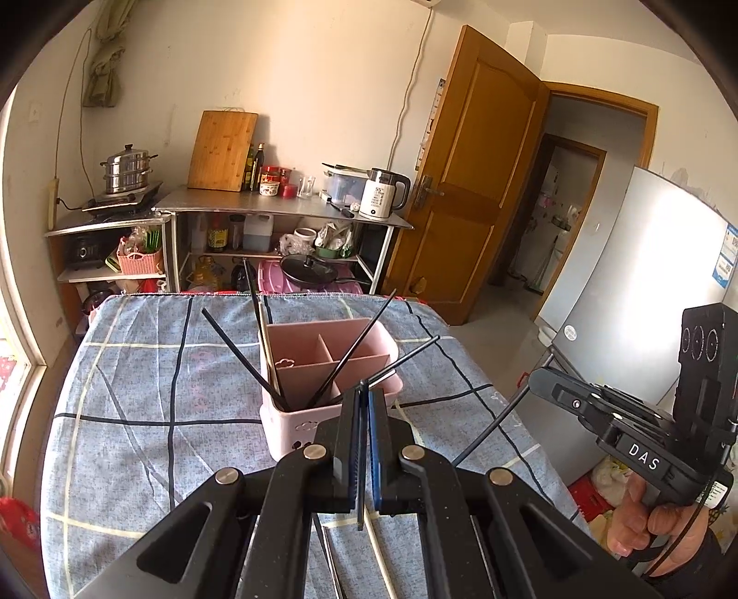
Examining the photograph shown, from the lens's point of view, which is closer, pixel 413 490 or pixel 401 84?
pixel 413 490

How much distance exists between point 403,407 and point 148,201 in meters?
1.361

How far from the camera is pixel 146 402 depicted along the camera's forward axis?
29.8cm

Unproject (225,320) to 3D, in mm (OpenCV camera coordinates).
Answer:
(-262, -5, 484)

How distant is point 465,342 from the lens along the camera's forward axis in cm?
200.3

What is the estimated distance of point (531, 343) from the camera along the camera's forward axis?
2275 mm

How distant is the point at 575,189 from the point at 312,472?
4016mm

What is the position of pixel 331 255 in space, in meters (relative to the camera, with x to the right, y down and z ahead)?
(-0.197, -0.385, 1.590)

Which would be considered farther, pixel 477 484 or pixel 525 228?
pixel 525 228

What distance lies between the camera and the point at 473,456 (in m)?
0.372

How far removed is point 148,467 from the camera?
23.0 centimetres

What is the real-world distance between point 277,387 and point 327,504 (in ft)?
0.708

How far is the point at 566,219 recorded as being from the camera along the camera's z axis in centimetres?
303.2

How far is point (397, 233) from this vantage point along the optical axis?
1.503 metres

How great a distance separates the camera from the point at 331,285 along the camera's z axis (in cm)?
147.6

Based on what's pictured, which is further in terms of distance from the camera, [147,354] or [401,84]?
[401,84]

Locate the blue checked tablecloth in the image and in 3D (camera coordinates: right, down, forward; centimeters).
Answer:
(129, 396), at (-33.8, 10.6, 29.1)

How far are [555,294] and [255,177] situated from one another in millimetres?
2808
